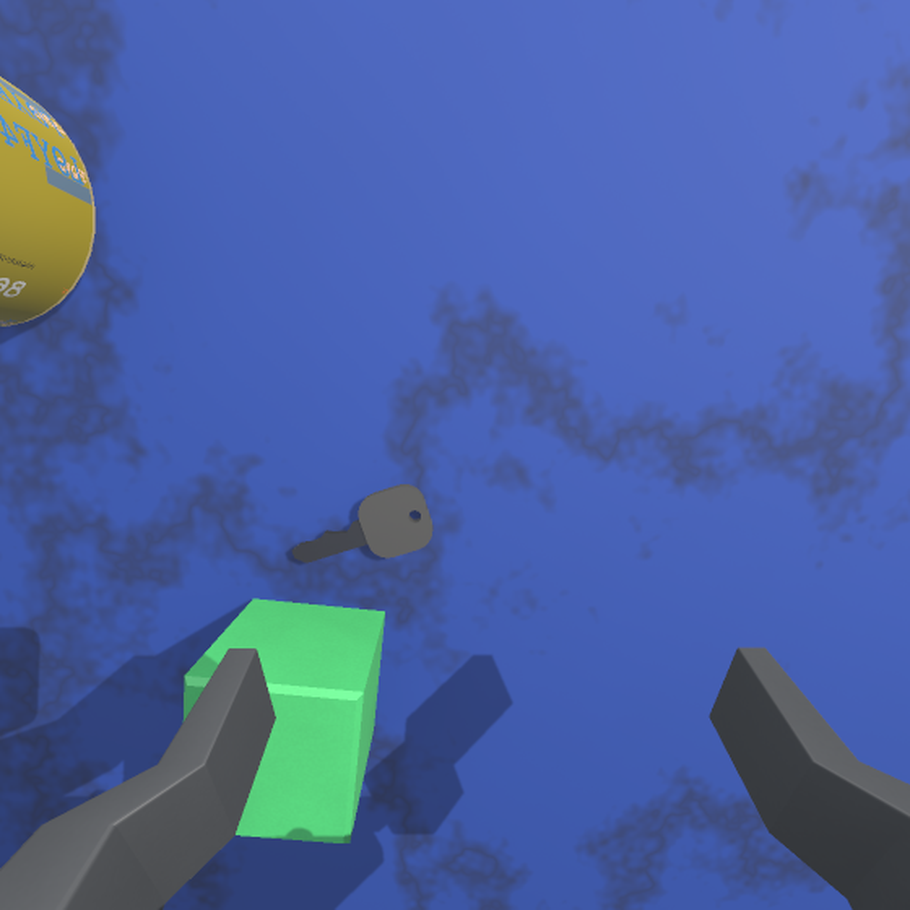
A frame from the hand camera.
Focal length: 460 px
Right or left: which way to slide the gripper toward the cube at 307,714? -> Left, as far as I can tell.
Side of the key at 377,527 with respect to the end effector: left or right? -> Left, judging by the image.
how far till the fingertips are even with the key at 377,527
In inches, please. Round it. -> Roughly 2 in ahead of the tips.
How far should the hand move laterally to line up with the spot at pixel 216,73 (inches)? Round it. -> 3 in left or so.
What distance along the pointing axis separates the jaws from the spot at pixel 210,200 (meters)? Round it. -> Approximately 0.08 m.
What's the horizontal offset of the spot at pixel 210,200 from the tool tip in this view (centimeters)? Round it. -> From here, 8 cm left.
